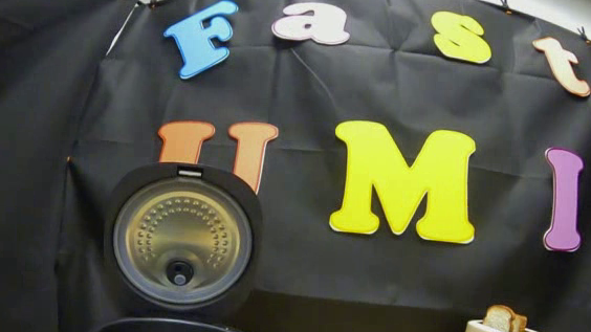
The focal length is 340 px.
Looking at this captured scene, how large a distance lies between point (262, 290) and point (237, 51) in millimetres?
743

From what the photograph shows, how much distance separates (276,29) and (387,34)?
313mm

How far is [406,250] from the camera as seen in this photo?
670mm

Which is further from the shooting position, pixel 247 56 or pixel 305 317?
pixel 247 56

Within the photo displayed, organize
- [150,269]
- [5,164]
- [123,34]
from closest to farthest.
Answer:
1. [150,269]
2. [5,164]
3. [123,34]

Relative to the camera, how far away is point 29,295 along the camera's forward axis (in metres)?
0.58

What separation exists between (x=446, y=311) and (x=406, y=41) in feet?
2.58

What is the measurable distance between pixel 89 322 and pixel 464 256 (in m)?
0.95

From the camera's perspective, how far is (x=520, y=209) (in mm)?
649

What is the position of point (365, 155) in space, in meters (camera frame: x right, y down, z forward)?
(0.157, -0.032, 0.746)

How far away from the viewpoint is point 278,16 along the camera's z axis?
94.6cm

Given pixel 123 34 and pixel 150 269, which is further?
pixel 123 34

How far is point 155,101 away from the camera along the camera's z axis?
0.89m

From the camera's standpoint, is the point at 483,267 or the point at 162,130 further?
the point at 162,130

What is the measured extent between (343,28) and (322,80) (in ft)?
0.75

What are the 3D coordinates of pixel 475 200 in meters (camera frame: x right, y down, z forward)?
(0.408, 0.061, 0.675)

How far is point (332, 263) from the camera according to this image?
0.68 m

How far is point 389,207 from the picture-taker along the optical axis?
2.302 feet

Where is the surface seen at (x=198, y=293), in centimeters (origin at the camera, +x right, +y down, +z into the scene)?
(-13.2, 19.4, 40.6)

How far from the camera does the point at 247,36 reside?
3.070 ft

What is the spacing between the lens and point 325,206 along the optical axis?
0.72 metres

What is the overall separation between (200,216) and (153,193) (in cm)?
7.2

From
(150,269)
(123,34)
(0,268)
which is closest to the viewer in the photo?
(150,269)
